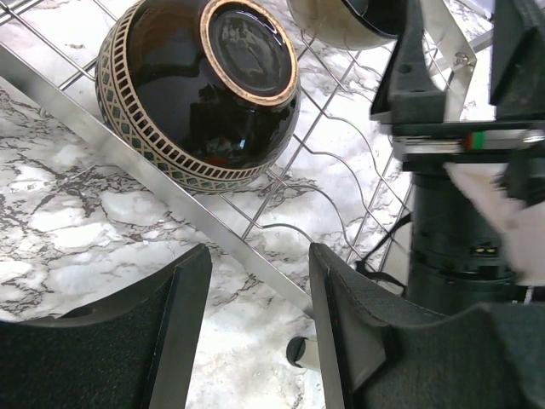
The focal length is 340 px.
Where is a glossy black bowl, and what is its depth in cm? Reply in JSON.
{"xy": [199, 91], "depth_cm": 14.1}
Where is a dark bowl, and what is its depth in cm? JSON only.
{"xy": [345, 25], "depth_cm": 22.1}
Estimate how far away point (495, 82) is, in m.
0.202
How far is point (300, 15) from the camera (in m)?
0.238
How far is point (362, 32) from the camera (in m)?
0.223
